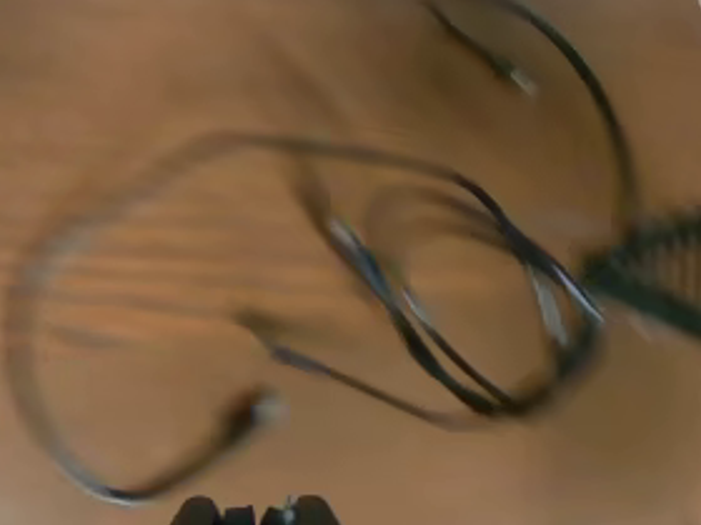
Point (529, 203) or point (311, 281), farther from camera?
point (529, 203)
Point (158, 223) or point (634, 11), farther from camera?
point (634, 11)
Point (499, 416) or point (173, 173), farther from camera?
point (499, 416)
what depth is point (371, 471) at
47.1 centimeters
